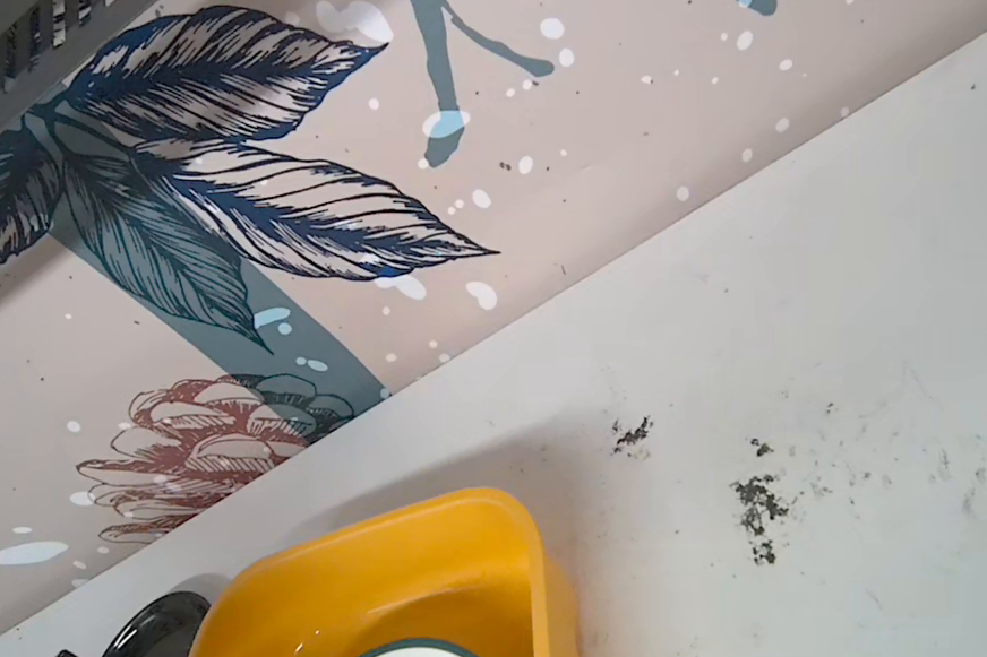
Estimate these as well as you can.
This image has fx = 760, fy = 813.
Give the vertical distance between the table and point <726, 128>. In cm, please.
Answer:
Its height is 2.9 centimetres.
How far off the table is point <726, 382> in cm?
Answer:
It's 0.0 centimetres up.
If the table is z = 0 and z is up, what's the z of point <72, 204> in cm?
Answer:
Its height is 24.3 centimetres.
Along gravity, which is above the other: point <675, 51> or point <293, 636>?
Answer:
It's point <675, 51>.
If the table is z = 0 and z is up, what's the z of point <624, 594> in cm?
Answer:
Its height is 0.0 centimetres.
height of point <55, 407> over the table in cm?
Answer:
Its height is 14.0 centimetres.
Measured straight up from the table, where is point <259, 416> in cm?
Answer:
Its height is 3.5 centimetres.
